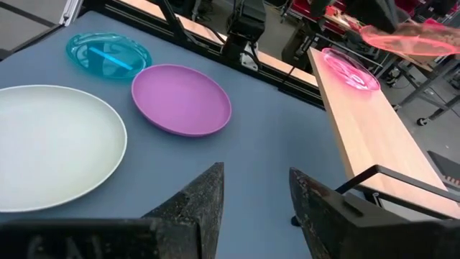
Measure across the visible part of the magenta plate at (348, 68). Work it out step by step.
Real size ≈ 15.1 cm
Edge pixels: (323, 50), (373, 90)
Size in the image = √((373 - 323)² + (90 - 50)²) = 64 px
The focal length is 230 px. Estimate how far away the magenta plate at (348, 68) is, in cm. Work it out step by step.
Depth = focal length × real size / size in the image = 230 × 15.1 / 64 = 54.3 cm
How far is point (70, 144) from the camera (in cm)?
31.5
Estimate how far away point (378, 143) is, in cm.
37.5
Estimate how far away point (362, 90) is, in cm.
50.7
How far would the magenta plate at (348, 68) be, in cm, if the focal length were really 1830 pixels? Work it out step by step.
Depth = focal length × real size / size in the image = 1830 × 15.1 / 64 = 431.8 cm
